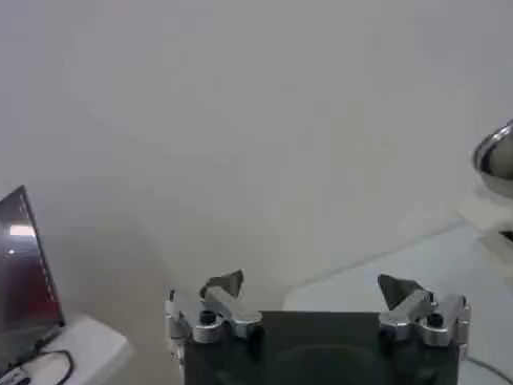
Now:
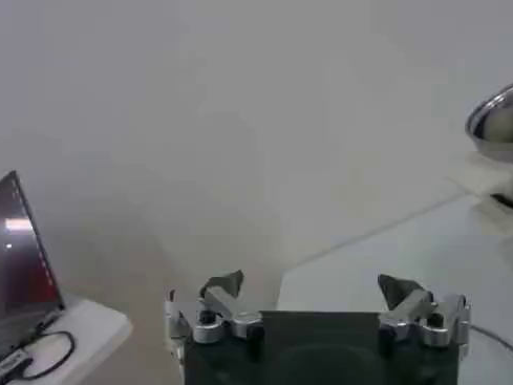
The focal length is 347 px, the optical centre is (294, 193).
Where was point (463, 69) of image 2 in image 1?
[469, 97]
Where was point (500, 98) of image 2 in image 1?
[507, 130]
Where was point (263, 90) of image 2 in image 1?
[271, 112]
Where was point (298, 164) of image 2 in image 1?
[303, 185]
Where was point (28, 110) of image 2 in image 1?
[39, 125]
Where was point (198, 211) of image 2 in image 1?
[202, 229]
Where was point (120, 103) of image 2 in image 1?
[129, 120]
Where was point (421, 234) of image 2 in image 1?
[425, 260]
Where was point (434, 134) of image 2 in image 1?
[440, 160]
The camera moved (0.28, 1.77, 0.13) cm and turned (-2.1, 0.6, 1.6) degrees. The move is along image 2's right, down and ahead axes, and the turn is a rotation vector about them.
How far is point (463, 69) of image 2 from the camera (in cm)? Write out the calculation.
In image 1: (469, 97)
Lens distortion: small
With the camera's turn undone = (469, 97) rotated by (2.1, -0.6, -1.6) degrees = (463, 79)
Shift in y = 79 - 69 = 10 px
Pixels from centre = 79 - 193 = -114 px
Depth = (focal length * move down - pixels from centre * move ahead) / shift = (347 * 1.77 - (-114) * 0.13) / 10 = (614.19 - (-14.82)) / 10 = 629.01 / 10 = 62.9 cm
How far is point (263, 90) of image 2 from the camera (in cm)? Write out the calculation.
In image 1: (271, 112)
Lens distortion: small
With the camera's turn undone = (271, 112) rotated by (2.1, -0.6, -1.6) degrees = (265, 99)
Shift in y = 99 - 90 = 9 px, too small to triangulate
Depth by eye ~ 67.9 cm
